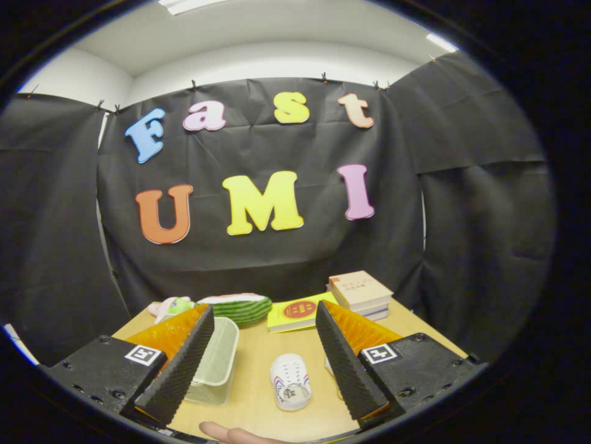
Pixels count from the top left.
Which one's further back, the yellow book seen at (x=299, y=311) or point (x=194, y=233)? Point (x=194, y=233) is deeper.
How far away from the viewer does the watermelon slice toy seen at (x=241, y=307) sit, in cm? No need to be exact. 61 centimeters or so.
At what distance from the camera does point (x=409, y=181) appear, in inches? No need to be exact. Its depth is about 41 inches.
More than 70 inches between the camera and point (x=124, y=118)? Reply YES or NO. NO
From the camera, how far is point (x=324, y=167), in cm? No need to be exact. 98 centimeters, roughly.
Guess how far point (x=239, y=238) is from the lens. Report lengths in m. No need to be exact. Estimated at 0.88 meters.
